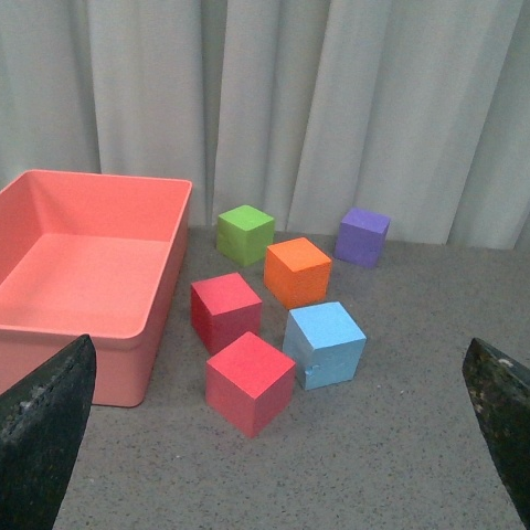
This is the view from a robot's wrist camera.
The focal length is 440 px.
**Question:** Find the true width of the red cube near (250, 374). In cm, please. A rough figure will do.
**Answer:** 8

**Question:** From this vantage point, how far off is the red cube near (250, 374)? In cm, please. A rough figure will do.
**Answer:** 39

